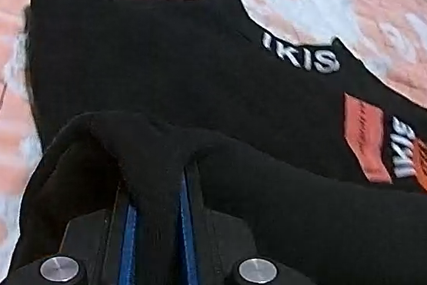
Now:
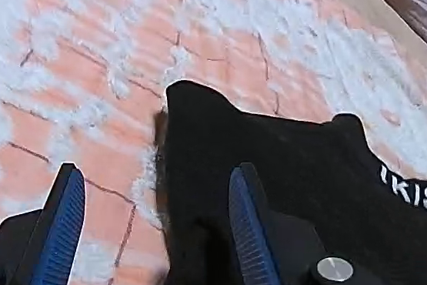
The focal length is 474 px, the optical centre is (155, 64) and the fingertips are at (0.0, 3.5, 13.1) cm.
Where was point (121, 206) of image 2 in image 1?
out of view
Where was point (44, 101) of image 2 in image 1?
out of view
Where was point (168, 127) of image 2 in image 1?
[33, 16]
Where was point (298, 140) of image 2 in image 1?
[169, 17]
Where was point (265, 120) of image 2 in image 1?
[132, 0]
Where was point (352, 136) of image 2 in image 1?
[229, 7]
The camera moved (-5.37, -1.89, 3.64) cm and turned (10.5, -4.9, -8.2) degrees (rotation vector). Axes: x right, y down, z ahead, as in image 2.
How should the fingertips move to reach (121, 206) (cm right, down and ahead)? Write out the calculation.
Match in image 1: out of view, so can't triangulate
Depth by eye ~ 20.4 cm
Right of the camera ~ -1.6 cm
Down from the camera ~ 6.3 cm
From the fingertips = (right, down, depth) - fingertips = (-1.6, 6.3, 20.4) - (0.0, 3.5, 13.1) = (-1.6, 2.8, 7.3) cm
Between the fingers? no
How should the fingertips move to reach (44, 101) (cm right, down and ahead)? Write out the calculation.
Match in image 1: out of view, so can't triangulate
Depth by eye ~ 22.5 cm
Right of the camera = (x - centre x) * depth / focal length = (44 - 155) * 22.5 / 474 = -5.3 cm
Down from the camera = (y - centre y) * depth / focal length = (101 - 64) * 22.5 / 474 = 1.8 cm
From the fingertips = (right, down, depth) - fingertips = (-5.3, 1.8, 22.5) - (0.0, 3.5, 13.1) = (-5.3, -1.7, 9.4) cm
Between the fingers? no
